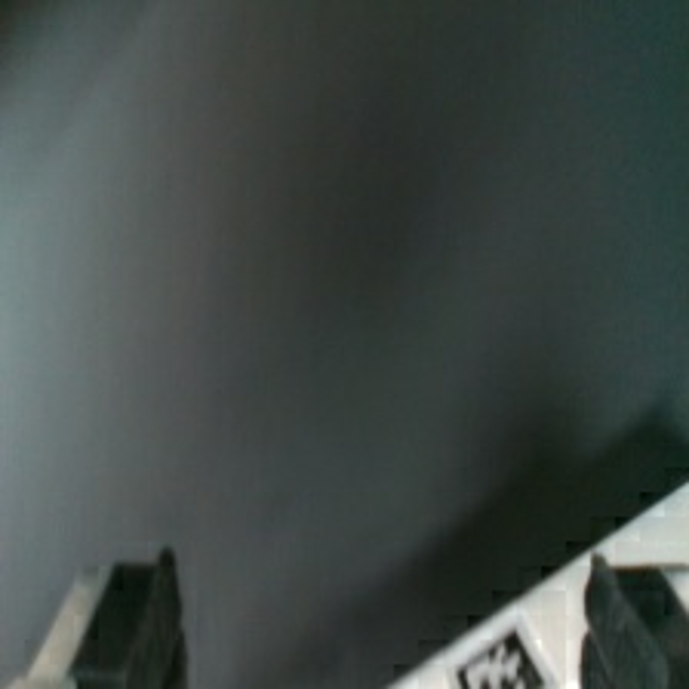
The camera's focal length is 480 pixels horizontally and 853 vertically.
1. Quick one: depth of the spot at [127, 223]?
141 millimetres
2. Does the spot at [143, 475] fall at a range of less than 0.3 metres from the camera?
yes
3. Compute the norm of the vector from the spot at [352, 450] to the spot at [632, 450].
91 millimetres
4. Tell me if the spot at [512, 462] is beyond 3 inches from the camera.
yes
